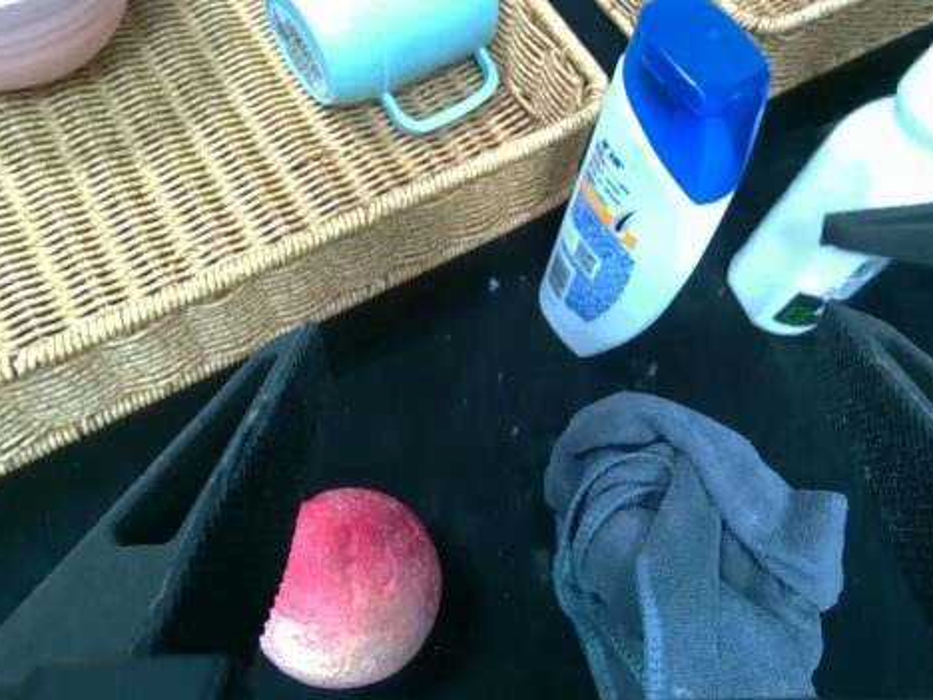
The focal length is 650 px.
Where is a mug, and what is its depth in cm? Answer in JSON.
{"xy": [363, 46], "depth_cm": 30.4}
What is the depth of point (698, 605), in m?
0.213
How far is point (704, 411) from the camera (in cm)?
31.9
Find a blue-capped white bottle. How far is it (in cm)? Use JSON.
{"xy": [670, 150], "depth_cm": 19.7}
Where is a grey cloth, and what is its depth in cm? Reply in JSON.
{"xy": [696, 565], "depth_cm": 22.2}
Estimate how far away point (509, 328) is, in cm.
32.2
